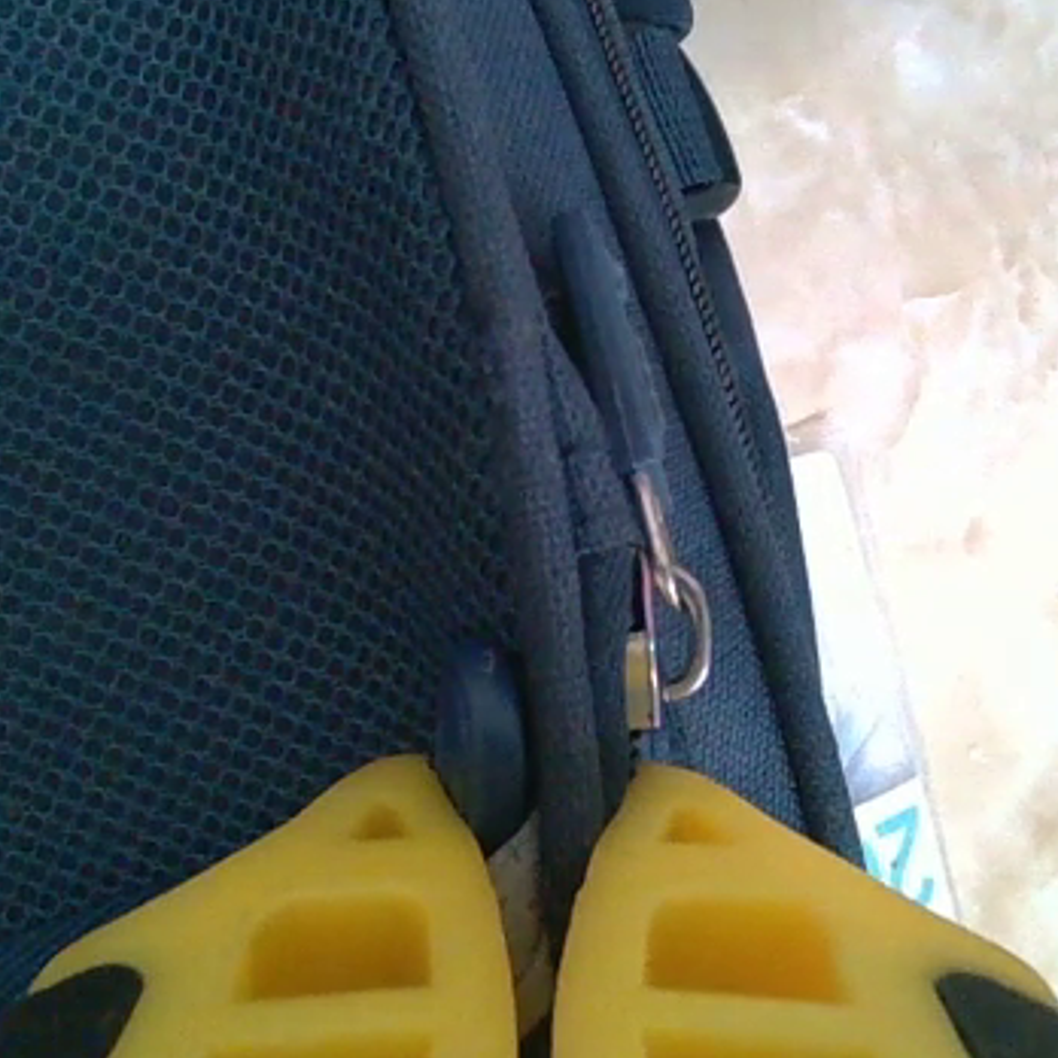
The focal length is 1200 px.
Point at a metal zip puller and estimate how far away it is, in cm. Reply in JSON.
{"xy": [594, 281], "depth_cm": 9.9}
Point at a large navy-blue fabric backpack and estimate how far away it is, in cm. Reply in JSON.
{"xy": [156, 296], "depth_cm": 10.5}
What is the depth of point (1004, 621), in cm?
33.5
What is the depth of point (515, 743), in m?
0.081
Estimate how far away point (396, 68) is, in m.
0.095
